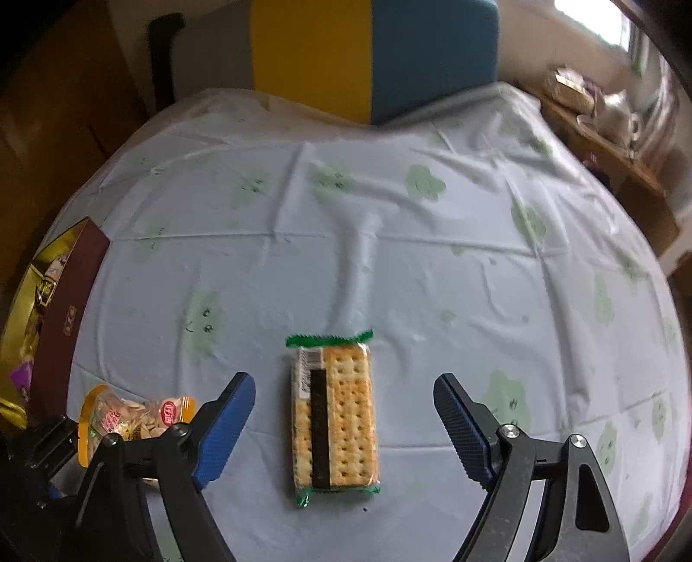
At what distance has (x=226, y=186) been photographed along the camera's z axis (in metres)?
0.269

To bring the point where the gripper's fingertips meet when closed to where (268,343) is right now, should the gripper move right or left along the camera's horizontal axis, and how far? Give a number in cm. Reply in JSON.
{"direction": "left", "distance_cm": 5.4}

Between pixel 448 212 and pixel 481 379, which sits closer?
pixel 481 379

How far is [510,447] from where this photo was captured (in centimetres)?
6.1

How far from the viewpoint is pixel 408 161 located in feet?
0.887

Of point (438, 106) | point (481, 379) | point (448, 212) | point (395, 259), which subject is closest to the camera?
point (481, 379)

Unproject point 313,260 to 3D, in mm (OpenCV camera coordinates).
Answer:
(-25, -34, 212)

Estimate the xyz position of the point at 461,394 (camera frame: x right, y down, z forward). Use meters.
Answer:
(0.046, 0.036, 0.092)

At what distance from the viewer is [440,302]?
0.189 m

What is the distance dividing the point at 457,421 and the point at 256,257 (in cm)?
19.4

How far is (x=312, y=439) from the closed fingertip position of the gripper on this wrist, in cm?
4.4

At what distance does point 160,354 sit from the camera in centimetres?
17.7

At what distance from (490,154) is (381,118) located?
1.290 feet

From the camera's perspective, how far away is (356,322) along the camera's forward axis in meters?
0.185

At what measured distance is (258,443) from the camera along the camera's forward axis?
5.78 inches

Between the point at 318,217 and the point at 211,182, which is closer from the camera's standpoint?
the point at 318,217

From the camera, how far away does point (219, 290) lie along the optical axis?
0.203 m

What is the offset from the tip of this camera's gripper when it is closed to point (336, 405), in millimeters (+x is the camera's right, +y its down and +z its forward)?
(-5, 22, 14)

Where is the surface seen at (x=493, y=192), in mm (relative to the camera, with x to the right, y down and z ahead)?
(166, -122, 243)

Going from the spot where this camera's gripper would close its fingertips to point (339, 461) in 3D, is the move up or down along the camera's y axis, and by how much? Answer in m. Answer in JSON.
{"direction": "down", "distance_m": 0.050}

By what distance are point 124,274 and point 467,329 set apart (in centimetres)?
33.6

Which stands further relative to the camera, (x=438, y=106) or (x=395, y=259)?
(x=438, y=106)

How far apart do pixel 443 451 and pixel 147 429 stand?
0.194 meters

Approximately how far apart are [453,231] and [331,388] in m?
0.172

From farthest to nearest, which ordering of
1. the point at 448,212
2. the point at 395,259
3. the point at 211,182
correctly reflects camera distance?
the point at 211,182, the point at 448,212, the point at 395,259

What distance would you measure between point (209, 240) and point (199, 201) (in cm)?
7.6

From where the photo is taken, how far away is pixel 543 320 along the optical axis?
6.85 inches
